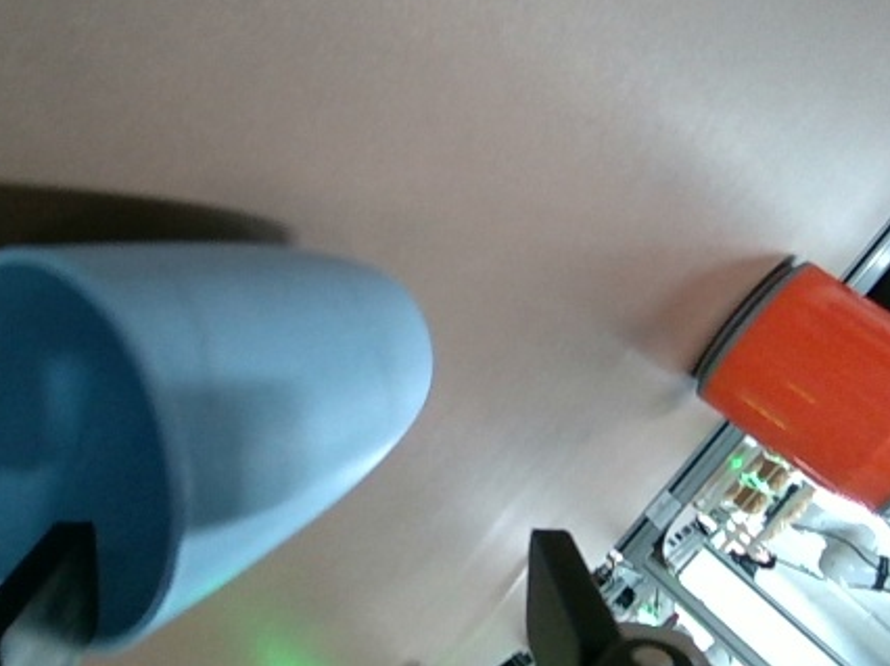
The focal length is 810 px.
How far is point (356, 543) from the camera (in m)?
0.432
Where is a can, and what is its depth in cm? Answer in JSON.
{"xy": [838, 383], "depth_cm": 72.2}
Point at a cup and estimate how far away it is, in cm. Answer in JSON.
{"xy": [180, 424], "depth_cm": 13.8}
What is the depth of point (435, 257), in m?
0.298
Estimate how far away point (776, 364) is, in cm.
75.1
